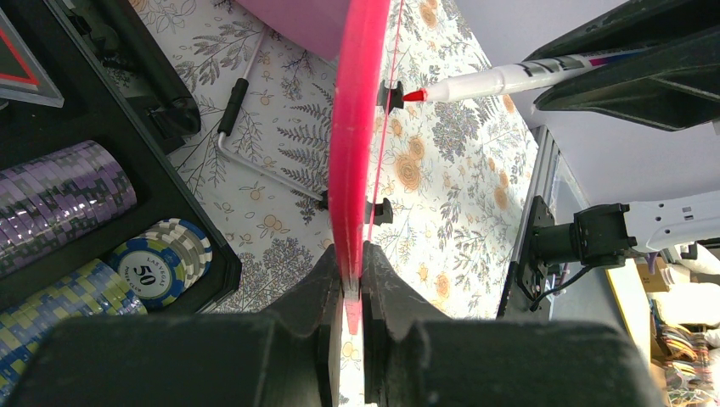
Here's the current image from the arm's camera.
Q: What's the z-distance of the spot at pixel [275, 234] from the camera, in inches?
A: 11.8 in
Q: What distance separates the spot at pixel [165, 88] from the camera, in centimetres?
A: 24.2 cm
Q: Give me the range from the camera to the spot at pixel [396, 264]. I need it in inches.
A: 15.2 in
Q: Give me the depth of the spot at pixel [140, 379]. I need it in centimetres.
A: 3.0 cm
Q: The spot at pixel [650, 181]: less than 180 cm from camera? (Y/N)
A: Y
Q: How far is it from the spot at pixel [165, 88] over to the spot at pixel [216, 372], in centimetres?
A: 25.9 cm
